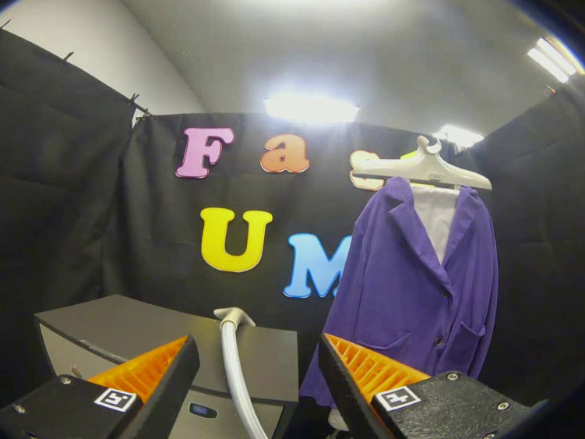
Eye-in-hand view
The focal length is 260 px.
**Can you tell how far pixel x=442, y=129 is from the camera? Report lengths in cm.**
approximately 290.0 cm

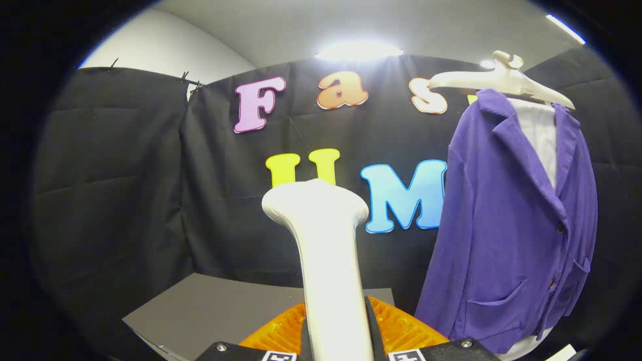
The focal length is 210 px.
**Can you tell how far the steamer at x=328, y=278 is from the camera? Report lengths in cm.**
approximately 10.4 cm

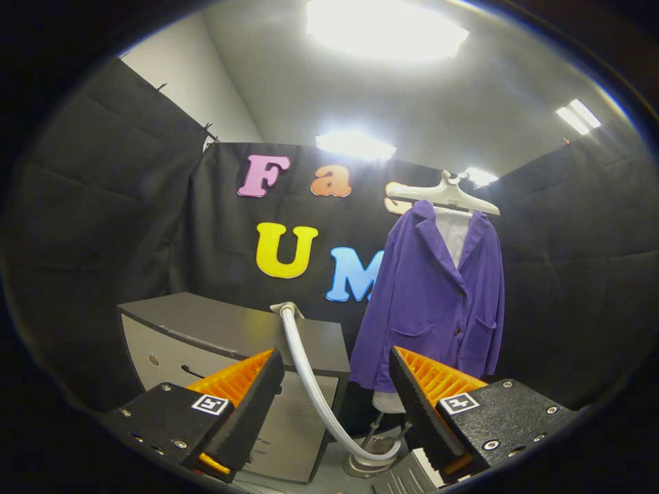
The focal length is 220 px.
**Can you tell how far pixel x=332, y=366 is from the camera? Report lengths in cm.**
approximately 32.9 cm

